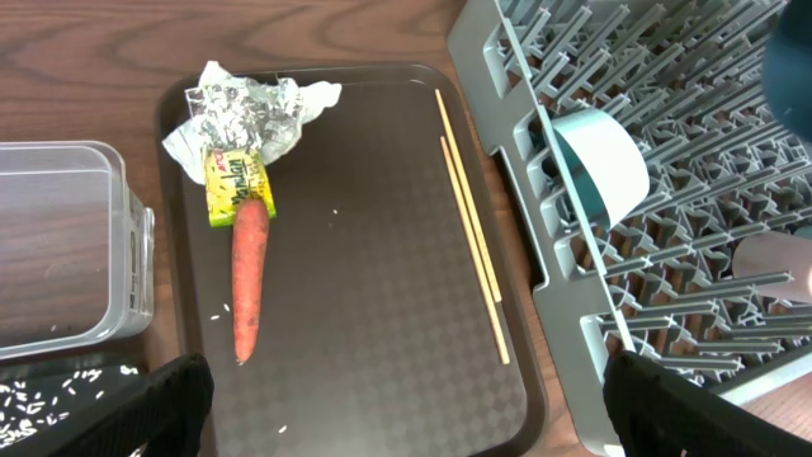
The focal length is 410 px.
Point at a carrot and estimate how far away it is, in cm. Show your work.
Location: (251, 224)
Endpoints: (243, 362), (252, 200)
Size in the image = sqrt((252 - 243)**2 + (362 - 200)**2) = 162 px
True size ~ 13.5 cm
Depth = focal length * true size / size in the image = 410 * 13.5 / 162 = 34.2 cm
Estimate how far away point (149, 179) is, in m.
0.362
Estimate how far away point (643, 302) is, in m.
0.444
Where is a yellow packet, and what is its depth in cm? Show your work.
Location: (235, 166)
Endpoints: (205, 190), (268, 180)
Size in the image = sqrt((268 - 205)**2 + (190 - 180)**2) = 64 px
True size ~ 5.3 cm
Depth = focal length * true size / size in the image = 410 * 5.3 / 64 = 34.0 cm
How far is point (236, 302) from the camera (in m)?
0.337
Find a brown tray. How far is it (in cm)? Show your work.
Location: (373, 378)
Endpoints: (174, 287), (502, 249)
Size in the image = sqrt((502 - 174)**2 + (287 - 249)**2) = 330 px
True size ~ 30.4 cm
Depth = focal length * true size / size in the image = 410 * 30.4 / 330 = 37.8 cm
